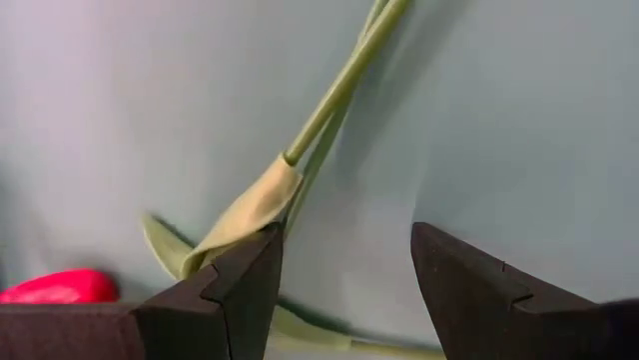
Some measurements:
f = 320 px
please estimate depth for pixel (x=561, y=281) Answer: ~0.105 m.
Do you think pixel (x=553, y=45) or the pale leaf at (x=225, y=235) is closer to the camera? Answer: Pixel (x=553, y=45).
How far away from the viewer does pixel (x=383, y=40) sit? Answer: ~0.089 m.
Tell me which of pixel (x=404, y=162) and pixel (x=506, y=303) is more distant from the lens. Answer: Pixel (x=404, y=162).
